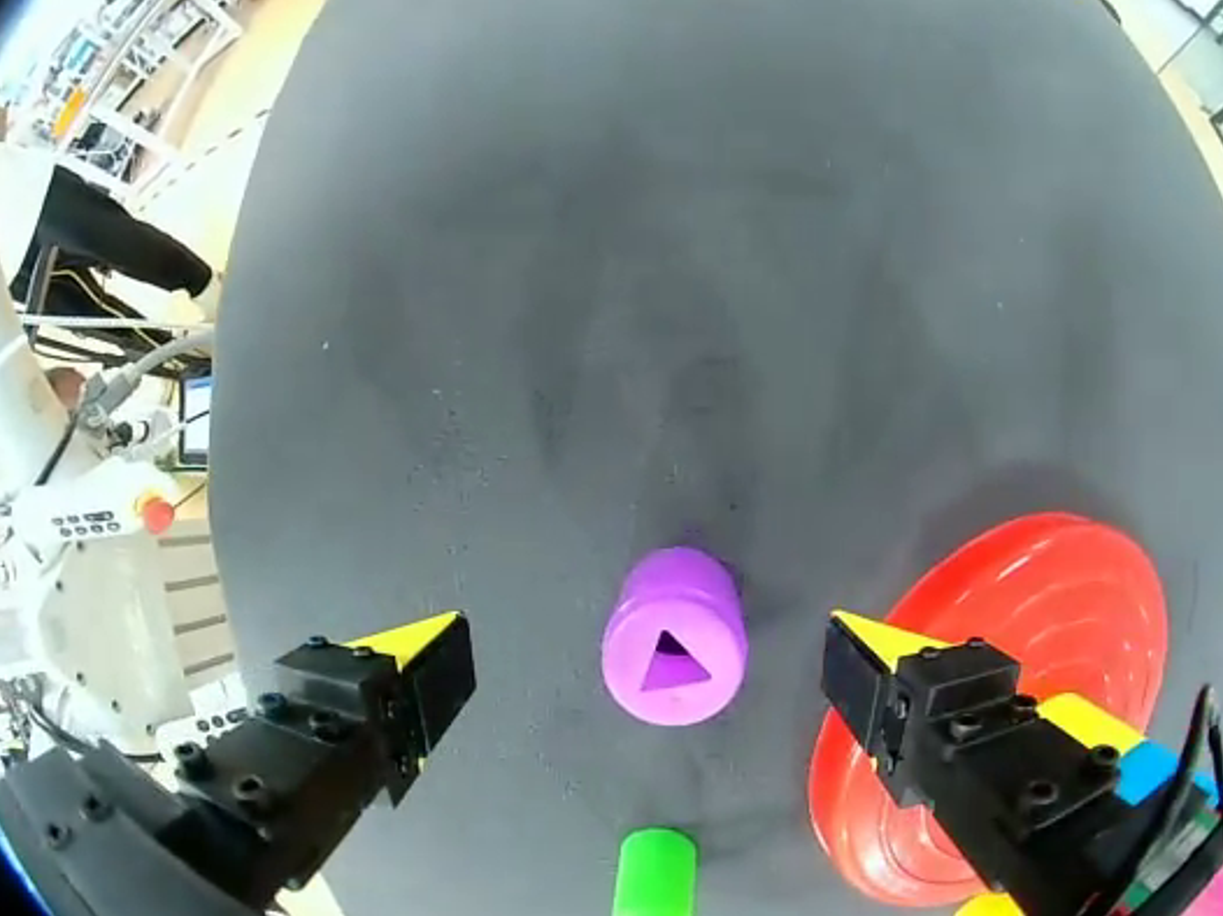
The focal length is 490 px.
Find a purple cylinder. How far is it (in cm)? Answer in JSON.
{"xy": [675, 649], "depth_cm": 9.4}
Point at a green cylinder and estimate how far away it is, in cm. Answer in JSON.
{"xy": [659, 859], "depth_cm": 12.1}
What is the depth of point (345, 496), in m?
0.15
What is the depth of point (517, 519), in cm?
14.7
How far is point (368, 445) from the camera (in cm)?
15.3
